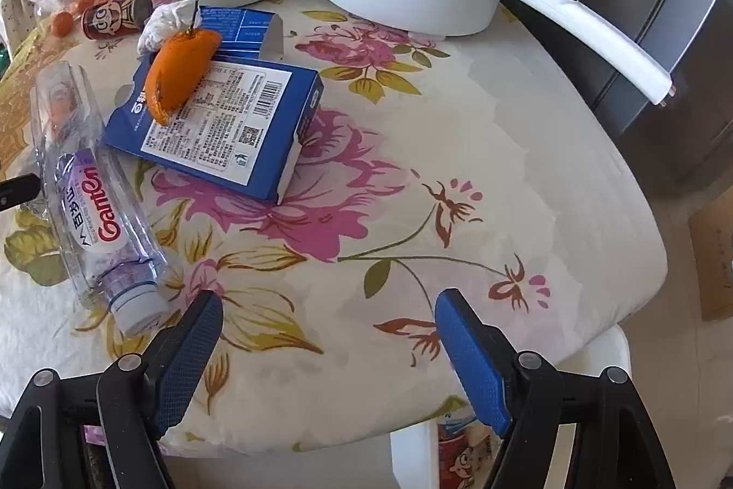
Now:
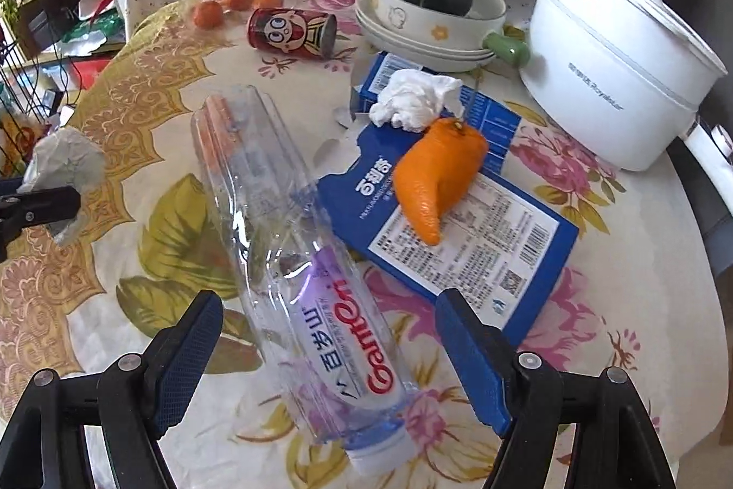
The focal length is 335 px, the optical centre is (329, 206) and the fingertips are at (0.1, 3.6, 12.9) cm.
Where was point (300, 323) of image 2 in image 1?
[65, 202]
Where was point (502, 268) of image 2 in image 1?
[239, 127]
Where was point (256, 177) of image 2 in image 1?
[52, 121]
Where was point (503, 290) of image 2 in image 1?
[243, 144]
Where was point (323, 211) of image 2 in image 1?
[90, 128]
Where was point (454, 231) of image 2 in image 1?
[197, 112]
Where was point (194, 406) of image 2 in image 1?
[50, 313]
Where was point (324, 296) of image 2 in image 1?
[77, 178]
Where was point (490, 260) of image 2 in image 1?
[227, 123]
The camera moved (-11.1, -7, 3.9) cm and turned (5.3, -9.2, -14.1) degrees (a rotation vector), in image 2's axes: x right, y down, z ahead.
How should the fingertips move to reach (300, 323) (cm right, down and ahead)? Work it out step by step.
In image 1: (65, 202)
Lens distortion: too large to triangulate
Depth by eye ≈ 13.2 cm
Right of the camera ≈ -1.2 cm
Down from the camera ≈ 4.8 cm
From the fingertips = (right, down, depth) - fingertips = (-1.2, 4.8, 13.2) - (0.1, 3.6, 12.9) = (-1.3, 1.2, 0.3) cm
Between the fingers? maybe
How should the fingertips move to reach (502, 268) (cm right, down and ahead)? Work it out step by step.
In image 1: (239, 127)
Lens distortion: too large to triangulate
Depth by eye ≈ 17.1 cm
Right of the camera ≈ 9.9 cm
Down from the camera ≈ 3.6 cm
From the fingertips = (right, down, depth) - fingertips = (9.9, 3.6, 17.1) - (0.1, 3.6, 12.9) = (9.8, 0.0, 4.2) cm
Between the fingers? no
